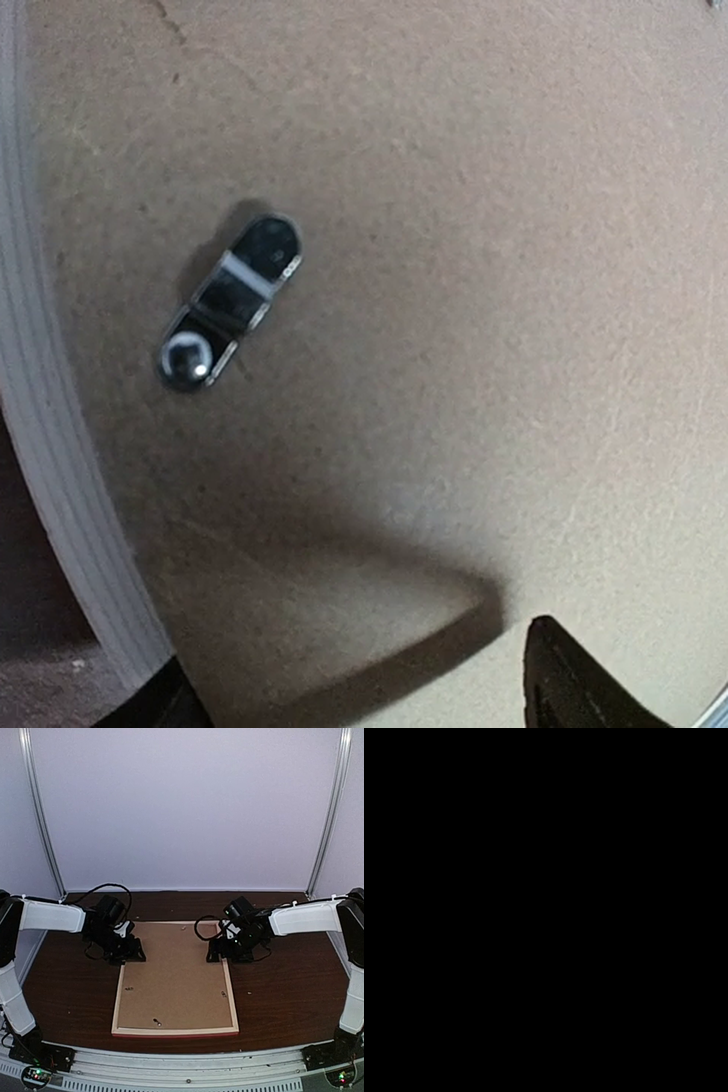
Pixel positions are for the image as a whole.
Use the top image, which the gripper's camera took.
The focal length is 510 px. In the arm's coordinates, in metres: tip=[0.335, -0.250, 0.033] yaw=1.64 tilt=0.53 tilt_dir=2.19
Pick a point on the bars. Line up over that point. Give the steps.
Bars: pixel (226, 304)
Going straight down, the gripper lands at: (383, 643)
Error right in the image ≈ -0.027 m
Error up in the image ≈ 0.066 m
Image right, in the arm's axes = (cos(yaw), sin(yaw)) = (cos(1.64), sin(1.64)) = (-0.069, 0.998)
Image up, in the arm's axes = (-sin(yaw), cos(yaw)) = (-0.998, -0.069)
Move = error right * image right + error up * image up = -0.027 * (-0.069, 0.998) + 0.066 * (-0.998, -0.069) = (-0.064, -0.032) m
Goal = tip + move = (0.335, -0.250) + (-0.064, -0.032) = (0.271, -0.282) m
Distance to move = sqrt((-0.064)^2 + (-0.032)^2) = 0.072 m
Already lined up (within 0.02 m)? 0.072 >= 0.02, so no
